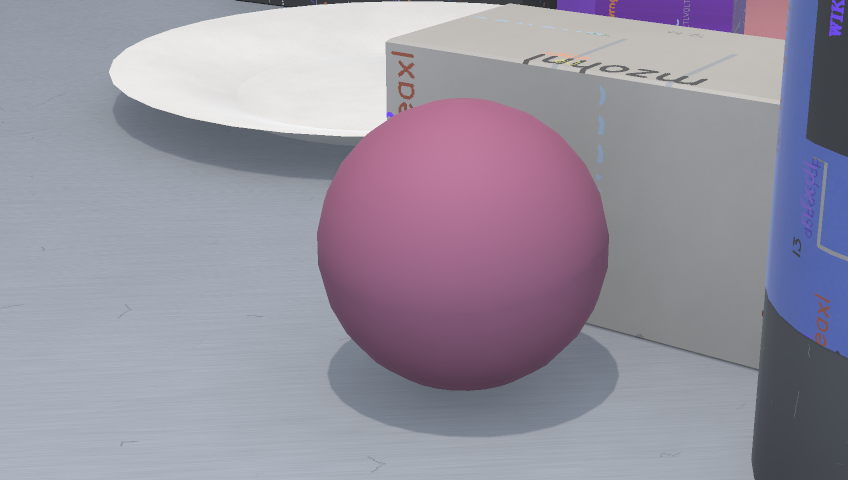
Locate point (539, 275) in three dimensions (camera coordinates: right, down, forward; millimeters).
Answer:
(24, 7, 304)

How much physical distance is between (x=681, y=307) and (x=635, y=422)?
0.139 ft

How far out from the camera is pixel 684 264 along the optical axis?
0.35 metres

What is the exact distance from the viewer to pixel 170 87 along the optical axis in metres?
0.56

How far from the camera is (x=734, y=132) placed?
1.087ft

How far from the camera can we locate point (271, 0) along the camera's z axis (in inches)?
30.12

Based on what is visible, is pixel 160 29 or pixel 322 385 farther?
pixel 160 29

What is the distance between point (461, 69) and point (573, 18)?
0.05 metres

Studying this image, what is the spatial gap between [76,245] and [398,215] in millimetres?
159

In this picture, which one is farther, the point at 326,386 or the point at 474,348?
the point at 326,386

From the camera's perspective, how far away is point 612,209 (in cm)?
35.7

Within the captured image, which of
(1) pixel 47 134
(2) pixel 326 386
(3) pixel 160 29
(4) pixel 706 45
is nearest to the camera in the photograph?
(2) pixel 326 386

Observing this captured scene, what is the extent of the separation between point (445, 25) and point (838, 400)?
0.580 ft

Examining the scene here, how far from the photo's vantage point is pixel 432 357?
31.1cm

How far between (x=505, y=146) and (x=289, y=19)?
371 millimetres

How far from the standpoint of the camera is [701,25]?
1.376 feet

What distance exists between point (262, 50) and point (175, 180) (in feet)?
0.51

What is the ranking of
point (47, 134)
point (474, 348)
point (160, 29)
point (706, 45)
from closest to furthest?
point (474, 348) < point (706, 45) < point (47, 134) < point (160, 29)

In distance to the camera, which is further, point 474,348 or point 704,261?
point 704,261

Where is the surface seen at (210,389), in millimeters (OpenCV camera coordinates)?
(-50, 35, 339)

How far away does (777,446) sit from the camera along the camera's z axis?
0.28 metres

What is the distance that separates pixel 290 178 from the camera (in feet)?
1.60

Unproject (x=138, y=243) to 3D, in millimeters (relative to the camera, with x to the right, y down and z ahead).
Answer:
(-85, 1, 430)
